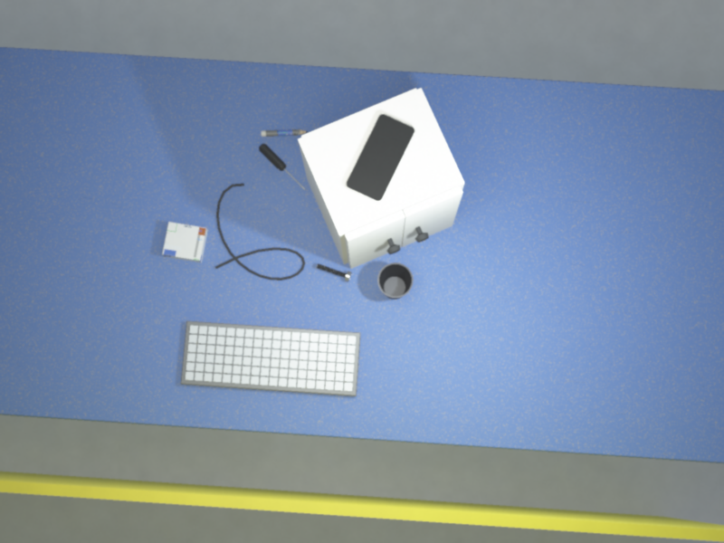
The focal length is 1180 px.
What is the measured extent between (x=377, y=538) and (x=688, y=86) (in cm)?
145.1

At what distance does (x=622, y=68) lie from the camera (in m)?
3.188

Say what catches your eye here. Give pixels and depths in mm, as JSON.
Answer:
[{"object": "box", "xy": [185, 242], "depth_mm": 2442}]

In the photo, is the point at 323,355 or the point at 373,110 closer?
the point at 373,110

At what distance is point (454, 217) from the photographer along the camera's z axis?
2.383 m

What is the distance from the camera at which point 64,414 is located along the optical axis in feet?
7.908

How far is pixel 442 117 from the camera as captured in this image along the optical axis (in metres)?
2.508

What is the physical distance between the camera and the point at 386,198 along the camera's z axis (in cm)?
216.8

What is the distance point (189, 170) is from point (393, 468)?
38.91 inches

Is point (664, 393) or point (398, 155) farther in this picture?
point (664, 393)

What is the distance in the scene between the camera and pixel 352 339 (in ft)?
7.916

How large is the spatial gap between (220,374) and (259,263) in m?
0.243

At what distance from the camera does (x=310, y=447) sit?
302.6 cm

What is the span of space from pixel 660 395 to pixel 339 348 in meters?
0.657

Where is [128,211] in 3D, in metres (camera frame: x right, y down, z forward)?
(-0.488, -0.126, 2.480)

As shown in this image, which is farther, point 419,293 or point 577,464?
point 577,464

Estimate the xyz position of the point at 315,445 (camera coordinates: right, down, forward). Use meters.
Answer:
(-0.119, 0.445, 3.027)

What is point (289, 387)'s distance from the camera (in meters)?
2.401
